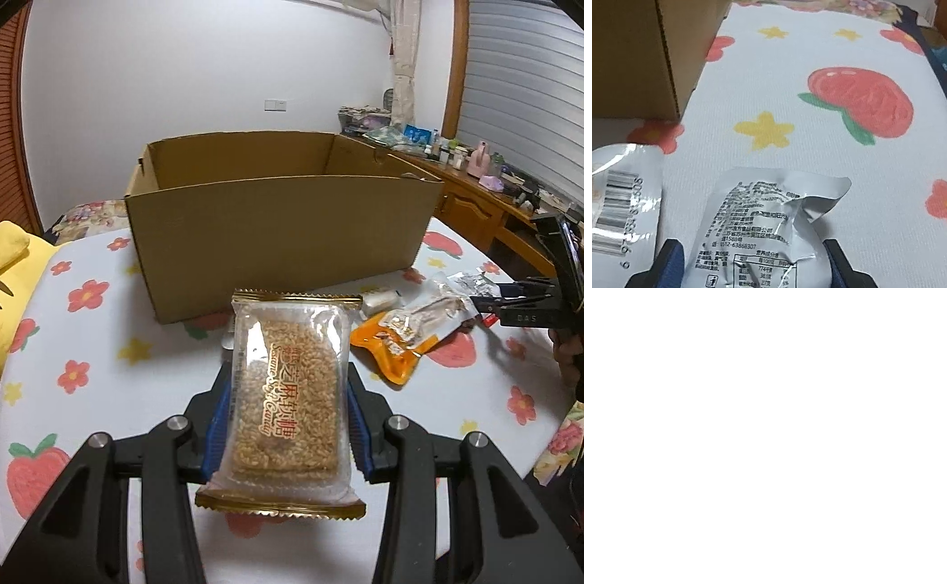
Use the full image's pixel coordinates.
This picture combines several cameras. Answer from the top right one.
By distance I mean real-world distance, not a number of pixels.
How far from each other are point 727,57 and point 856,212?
153 millimetres

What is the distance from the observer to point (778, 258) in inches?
3.95

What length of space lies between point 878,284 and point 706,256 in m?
0.074

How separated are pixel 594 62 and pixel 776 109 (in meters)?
0.111

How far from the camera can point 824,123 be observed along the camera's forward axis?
0.584 ft

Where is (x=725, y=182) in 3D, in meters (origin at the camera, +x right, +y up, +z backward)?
(-0.020, -0.017, -0.130)

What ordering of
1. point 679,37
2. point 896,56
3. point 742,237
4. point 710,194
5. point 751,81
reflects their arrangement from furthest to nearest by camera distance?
point 896,56 > point 751,81 > point 679,37 > point 710,194 > point 742,237

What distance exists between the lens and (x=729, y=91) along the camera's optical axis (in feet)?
0.641

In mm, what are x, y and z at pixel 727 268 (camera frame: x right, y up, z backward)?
(-15, -45, -101)

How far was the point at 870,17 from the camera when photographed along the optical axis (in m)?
1.044

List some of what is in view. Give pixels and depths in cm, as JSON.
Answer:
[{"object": "silver pouch", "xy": [762, 262], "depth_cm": 10.0}]

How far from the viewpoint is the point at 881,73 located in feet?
0.726

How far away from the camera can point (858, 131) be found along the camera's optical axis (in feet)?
0.573

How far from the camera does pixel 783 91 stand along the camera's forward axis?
19.7cm

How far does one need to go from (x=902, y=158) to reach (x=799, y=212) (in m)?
0.084

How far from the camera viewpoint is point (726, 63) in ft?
0.715

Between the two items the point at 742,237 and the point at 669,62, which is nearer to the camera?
the point at 742,237

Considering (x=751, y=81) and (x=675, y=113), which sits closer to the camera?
(x=675, y=113)
